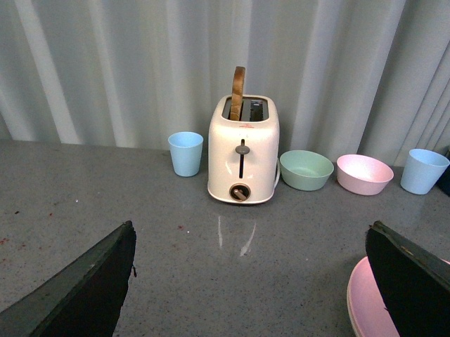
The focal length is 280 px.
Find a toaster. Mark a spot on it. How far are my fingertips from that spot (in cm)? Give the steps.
Where the fingertips would meet: pixel (249, 231), depth ≈ 10.2 cm
Toaster: pixel (242, 145), depth ≈ 47.2 cm
Forward = object depth - fingertip depth = 47.2 - 10.2 = 37.0 cm
Right of the fingertips ≈ 2.2 cm
Down from the fingertips ≈ -6.7 cm
Distance = sqrt(forward^2 + right^2 + down^2) = sqrt(37.0^2 + 2.2^2 + (-6.7)^2) = 37.7 cm
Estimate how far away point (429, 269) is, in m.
0.073
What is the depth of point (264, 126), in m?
0.482
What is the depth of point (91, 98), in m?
0.728
